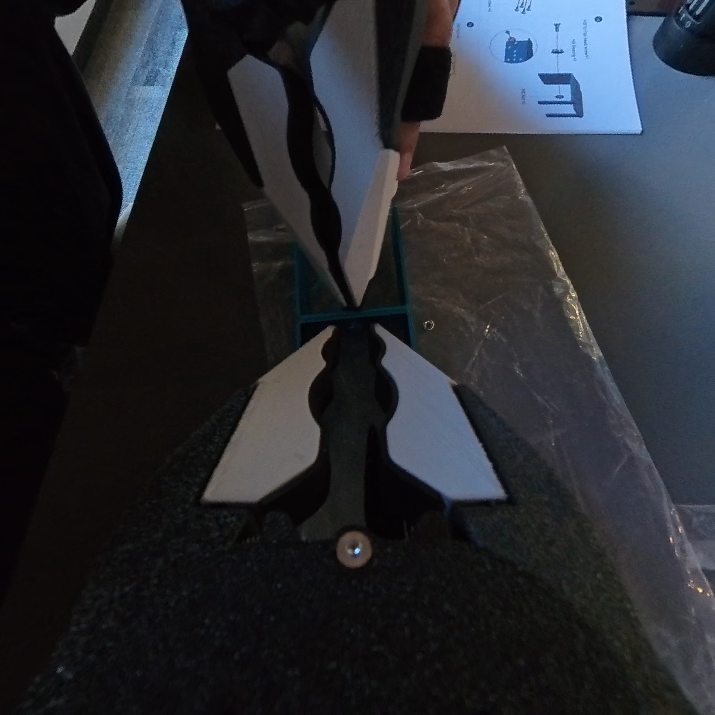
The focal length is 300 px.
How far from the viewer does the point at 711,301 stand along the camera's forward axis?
0.529 feet

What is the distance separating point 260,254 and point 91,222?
4.18 inches

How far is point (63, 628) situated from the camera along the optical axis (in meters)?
0.14

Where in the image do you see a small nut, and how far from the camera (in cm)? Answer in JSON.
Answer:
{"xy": [428, 324], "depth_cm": 16.9}

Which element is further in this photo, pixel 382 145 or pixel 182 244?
pixel 182 244

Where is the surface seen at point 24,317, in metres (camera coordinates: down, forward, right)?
(-0.023, 0.175, -0.195)

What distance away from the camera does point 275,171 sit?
0.13 m

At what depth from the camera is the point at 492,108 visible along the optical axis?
0.21 metres

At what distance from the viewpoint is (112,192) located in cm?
20.4

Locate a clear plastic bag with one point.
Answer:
(503, 290)

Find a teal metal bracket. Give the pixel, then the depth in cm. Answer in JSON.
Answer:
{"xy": [400, 271], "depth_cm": 16.1}

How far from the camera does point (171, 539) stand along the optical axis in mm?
57

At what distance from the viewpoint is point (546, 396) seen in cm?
15.5

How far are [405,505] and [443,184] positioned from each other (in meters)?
0.20

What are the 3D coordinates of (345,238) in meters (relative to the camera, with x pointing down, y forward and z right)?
(-0.050, 0.126, -0.005)

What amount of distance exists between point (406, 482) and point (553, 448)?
0.12 metres

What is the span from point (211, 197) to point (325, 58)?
13.5 cm

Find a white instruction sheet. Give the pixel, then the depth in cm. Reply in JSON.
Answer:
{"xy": [580, 77], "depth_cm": 20.8}

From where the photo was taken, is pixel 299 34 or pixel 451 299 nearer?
pixel 299 34

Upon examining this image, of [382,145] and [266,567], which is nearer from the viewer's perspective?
[266,567]

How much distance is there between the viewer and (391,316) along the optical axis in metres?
0.15
